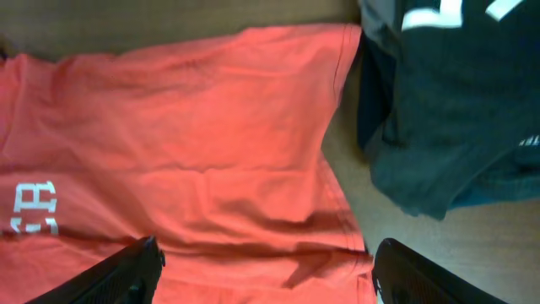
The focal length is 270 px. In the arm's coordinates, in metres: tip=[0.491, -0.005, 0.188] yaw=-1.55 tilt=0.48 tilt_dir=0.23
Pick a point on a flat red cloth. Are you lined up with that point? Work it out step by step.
Flat red cloth: at (186, 152)
Spot straight below the gripper: (288, 192)
Offset right in the image ≈ -0.112 m
Offset up in the image ≈ 0.041 m
Image right, in the arm's axes = (cos(yaw), sin(yaw)) = (cos(-1.55), sin(-1.55)) = (0.021, -1.000)
Image up, in the arm's axes = (-sin(yaw), cos(yaw)) = (1.000, 0.021)
Move = offset right × image right + offset up × image up = -0.112 × (0.021, -1.000) + 0.041 × (1.000, 0.021) = (0.039, 0.113) m
Target = tip + move = (0.491, -0.005) + (0.039, 0.113) = (0.530, 0.108) m
Length of the move = √(0.039² + 0.113²) = 0.120 m
Lined up (within 0.02 m)? 0.120 ≥ 0.02, so no
